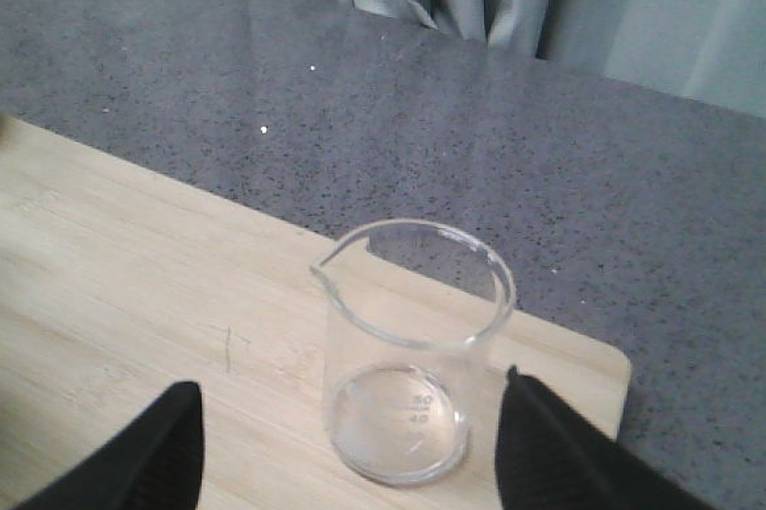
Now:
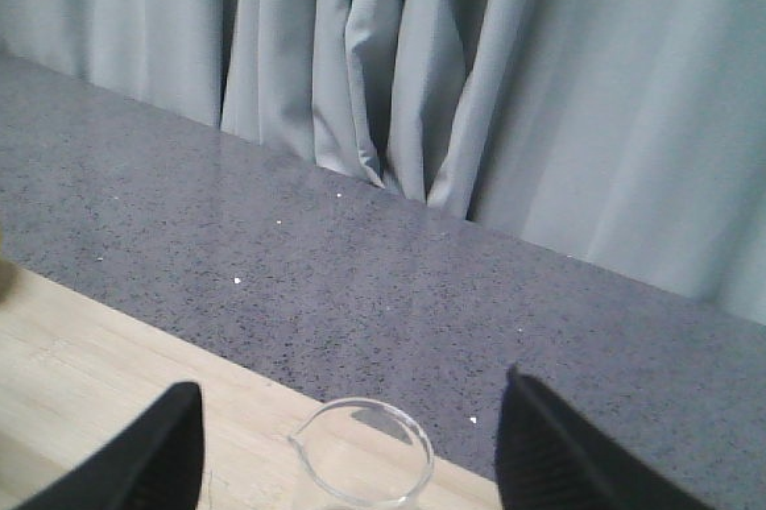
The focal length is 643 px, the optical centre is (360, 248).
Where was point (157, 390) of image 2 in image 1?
[164, 241]
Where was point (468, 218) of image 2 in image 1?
[539, 56]
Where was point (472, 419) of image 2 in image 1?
[553, 271]
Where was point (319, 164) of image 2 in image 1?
[359, 6]
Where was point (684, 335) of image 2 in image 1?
out of view
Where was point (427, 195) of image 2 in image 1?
[488, 33]
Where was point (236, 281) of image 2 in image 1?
[263, 130]
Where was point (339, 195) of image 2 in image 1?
[383, 38]
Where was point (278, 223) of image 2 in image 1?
[312, 69]
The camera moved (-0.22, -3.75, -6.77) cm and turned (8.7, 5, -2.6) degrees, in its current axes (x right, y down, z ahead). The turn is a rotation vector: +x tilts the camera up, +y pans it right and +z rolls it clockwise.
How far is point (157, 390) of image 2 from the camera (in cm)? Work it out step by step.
Same point in image 1: (164, 241)
Lens distortion: small
Corrected for the turn = (164, 241) rotated by (-8.7, -5, 2.6) degrees = (97, 330)
Parallax in x = 97 - 157 = -60 px
Pixels from centre = 97 - 360 = -263 px
Depth = (focal length * move right - pixels from centre * move ahead) / parallax = (643 * (-0.22) - (-263) * (-6.77)) / (-60) = (-141.46 - 1780.51) / (-60) = -1921.97 / (-60) = 32.0 cm
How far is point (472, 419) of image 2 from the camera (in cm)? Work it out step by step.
Same point in image 1: (553, 271)
Lens distortion: small
Corrected for the turn = (553, 271) rotated by (-8.7, -5, 2.6) degrees = (493, 376)
Parallax in y = 376 - 419 = -43 px
Pixels from centre = 376 - 248 = 128 px
Depth = (focal length * move down - pixels from centre * move ahead) / parallax = (643 * (-3.75) - 128 * (-6.77)) / (-43) = (-2411.25 - (-866.56)) / (-43) = -1544.69 / (-43) = 35.9 cm
